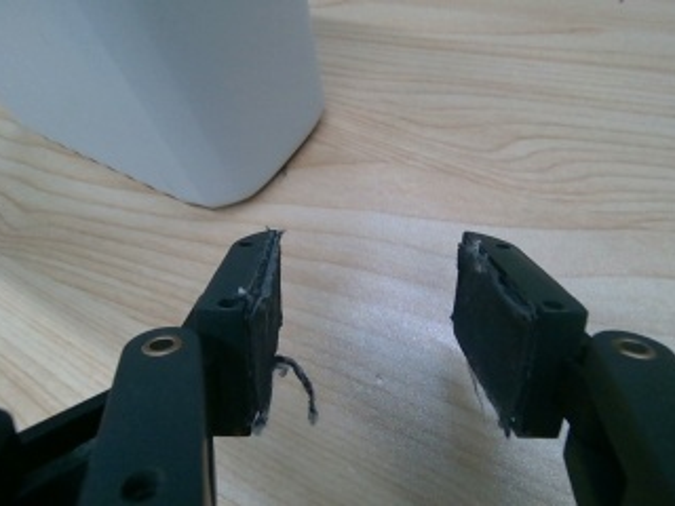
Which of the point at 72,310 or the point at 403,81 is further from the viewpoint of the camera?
the point at 403,81

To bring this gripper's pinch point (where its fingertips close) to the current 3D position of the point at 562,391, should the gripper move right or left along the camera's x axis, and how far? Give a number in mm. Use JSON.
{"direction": "right", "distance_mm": 29}

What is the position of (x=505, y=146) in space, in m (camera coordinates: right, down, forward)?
(0.058, -0.037, 0.159)

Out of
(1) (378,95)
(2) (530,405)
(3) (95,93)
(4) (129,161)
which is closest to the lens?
(2) (530,405)

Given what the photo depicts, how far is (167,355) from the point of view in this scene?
0.217 feet

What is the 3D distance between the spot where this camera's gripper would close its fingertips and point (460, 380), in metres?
0.036

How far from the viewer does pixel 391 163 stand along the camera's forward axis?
6.38 inches

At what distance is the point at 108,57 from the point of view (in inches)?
4.30

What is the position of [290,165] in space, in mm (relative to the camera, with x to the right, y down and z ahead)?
(-18, -32, 169)

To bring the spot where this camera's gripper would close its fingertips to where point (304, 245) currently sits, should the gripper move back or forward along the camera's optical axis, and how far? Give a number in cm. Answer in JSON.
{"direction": "forward", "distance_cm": 3.6}

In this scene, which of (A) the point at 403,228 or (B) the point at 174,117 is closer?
(B) the point at 174,117

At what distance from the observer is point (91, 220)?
0.552 feet

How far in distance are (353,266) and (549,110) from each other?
9.4cm

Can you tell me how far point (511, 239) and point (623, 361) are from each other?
77mm

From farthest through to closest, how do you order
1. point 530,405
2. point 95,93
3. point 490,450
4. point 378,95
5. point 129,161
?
point 378,95
point 129,161
point 95,93
point 490,450
point 530,405

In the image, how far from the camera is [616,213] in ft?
0.452

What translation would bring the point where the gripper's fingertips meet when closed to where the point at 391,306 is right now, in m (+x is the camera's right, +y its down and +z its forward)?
(0.008, 0.009, 0.019)

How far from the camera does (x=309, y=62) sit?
0.153 metres

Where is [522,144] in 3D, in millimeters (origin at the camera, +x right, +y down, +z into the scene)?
(63, -37, 158)

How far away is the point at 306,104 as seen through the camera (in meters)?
0.161

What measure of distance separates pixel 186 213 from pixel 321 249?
53 mm

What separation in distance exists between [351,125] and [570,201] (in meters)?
0.082

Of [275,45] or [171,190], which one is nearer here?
[275,45]

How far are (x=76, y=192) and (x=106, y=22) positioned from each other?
9.6cm

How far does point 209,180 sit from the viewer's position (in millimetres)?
145

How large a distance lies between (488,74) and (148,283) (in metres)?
0.149

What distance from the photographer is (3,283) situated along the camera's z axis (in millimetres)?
157
